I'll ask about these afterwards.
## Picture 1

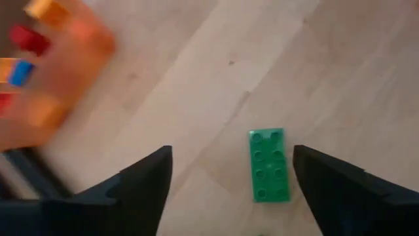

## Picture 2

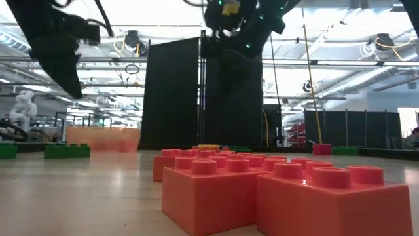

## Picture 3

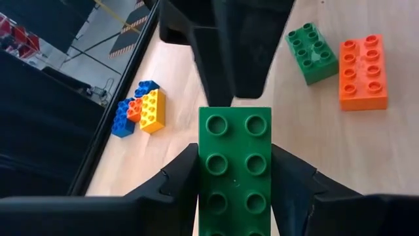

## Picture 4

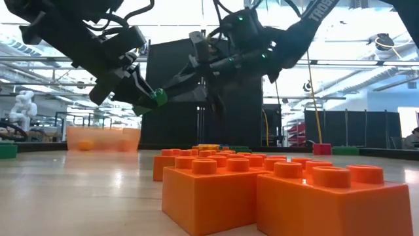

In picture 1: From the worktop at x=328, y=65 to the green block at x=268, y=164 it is 0.114 meters.
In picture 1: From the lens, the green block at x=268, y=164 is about 0.186 meters away.
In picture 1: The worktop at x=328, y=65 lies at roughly 0.207 meters from the camera.
